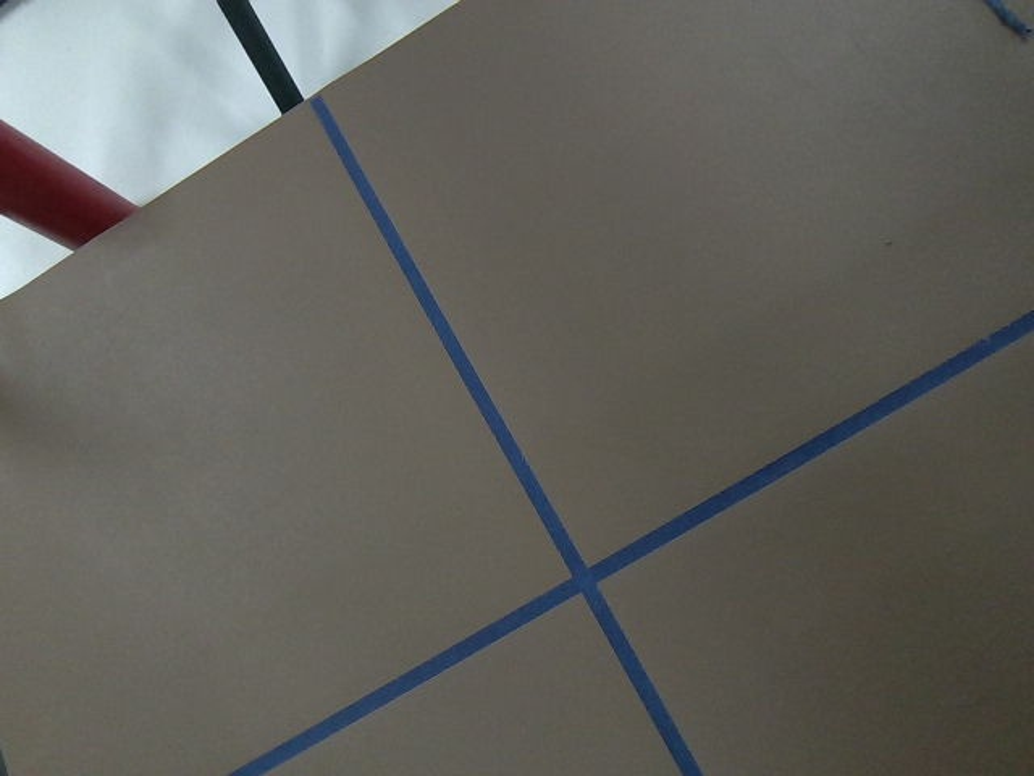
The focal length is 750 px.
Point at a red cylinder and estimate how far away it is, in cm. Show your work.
Pixel: (49, 194)
Opposite edges: (28, 227), (69, 163)
Size in the image = √((69 − 28)² + (227 − 163)²) = 76 px
True size ≈ 5.9 cm
Distance = focal length × true size / size in the image = 750 × 5.9 / 76 = 58.2 cm
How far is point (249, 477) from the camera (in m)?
0.502
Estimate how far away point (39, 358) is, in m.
0.559
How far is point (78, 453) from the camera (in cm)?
53.5
